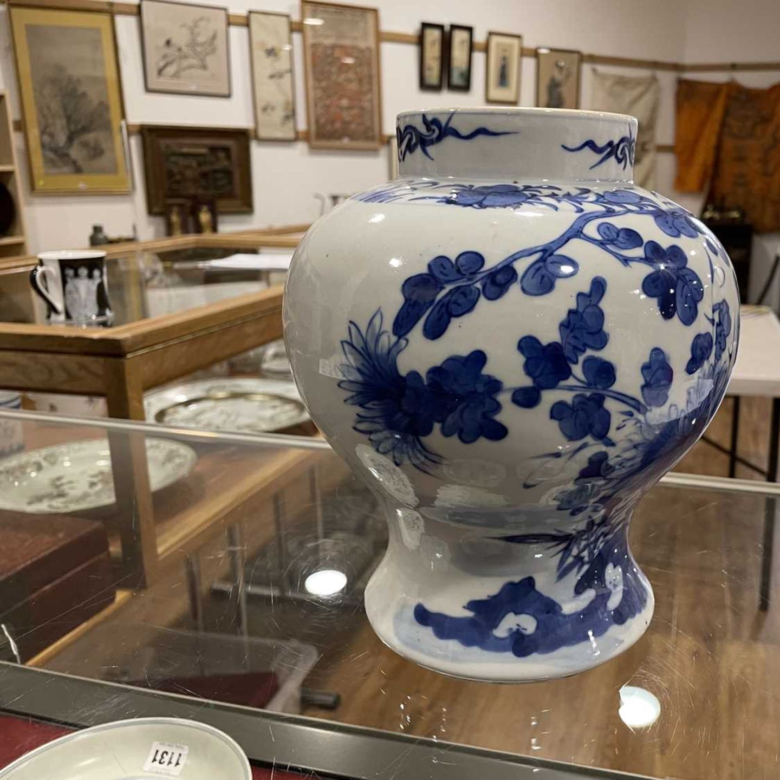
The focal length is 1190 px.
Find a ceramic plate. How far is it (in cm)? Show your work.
Location: (228, 403)
Opposite edges: (144, 405), (303, 403)
Apparent span = √((303 − 144)² + (405 − 403)²) = 159 px
Physical span ≈ 27.9 cm
Depth = focal length × physical span / apparent span = 1190 × 27.9 / 159 = 208.8 cm
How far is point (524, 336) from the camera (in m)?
0.84
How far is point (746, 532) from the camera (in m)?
1.25
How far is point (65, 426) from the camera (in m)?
1.47
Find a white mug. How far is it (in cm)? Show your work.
Location: (73, 286)
Opposite edges: (40, 252), (108, 324)
Apparent span = √((108 − 40)² + (324 − 252)²) = 99 px
Physical span ≈ 13.3 cm
Depth = focal length × physical span / apparent span = 1190 × 13.3 / 99 = 159.9 cm
